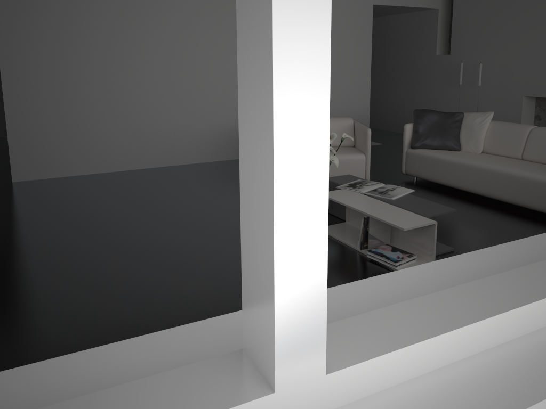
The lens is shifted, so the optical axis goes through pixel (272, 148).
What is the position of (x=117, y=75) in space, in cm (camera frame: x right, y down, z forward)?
(-194, -91, 587)

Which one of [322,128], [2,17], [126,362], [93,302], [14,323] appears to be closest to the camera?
[322,128]

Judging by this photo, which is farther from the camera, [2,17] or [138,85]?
[138,85]

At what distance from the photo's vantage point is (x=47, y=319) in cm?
255

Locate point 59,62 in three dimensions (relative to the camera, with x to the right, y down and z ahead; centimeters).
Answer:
(-252, -102, 556)

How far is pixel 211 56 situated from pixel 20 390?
19.3 feet

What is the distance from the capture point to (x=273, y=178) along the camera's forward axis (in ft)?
1.88

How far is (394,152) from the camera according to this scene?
720cm

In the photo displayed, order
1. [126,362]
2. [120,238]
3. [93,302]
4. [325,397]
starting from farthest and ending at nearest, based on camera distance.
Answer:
[120,238] > [93,302] > [126,362] > [325,397]

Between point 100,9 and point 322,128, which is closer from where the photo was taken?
point 322,128

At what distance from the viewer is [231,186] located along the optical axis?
17.4ft

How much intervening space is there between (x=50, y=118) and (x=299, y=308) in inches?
224

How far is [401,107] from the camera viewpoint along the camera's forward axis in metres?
9.07

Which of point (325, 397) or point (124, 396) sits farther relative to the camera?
point (325, 397)

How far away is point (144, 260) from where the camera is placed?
3303 millimetres

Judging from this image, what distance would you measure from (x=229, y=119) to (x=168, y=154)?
0.99m

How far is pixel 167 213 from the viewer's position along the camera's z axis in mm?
4346

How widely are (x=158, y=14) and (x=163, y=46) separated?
1.31 feet

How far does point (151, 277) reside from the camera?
3.04 metres

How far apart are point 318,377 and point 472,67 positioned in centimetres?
769

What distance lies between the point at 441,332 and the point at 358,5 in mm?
7071

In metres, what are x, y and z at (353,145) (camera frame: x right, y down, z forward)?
(0.97, -0.03, 5.65)

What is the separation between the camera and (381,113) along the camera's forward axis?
9604mm
